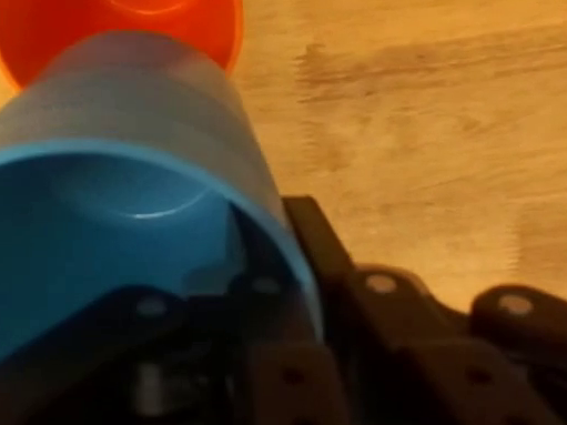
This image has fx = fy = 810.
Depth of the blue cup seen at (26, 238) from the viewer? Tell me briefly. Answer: 19.4 cm.
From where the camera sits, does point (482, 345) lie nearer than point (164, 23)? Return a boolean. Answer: True
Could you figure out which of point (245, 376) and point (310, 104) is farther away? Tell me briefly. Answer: That's point (310, 104).
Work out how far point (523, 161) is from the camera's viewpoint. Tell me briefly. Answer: It's about 35.3 cm away.
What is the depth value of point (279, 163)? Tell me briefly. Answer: Looks like 35.4 cm.
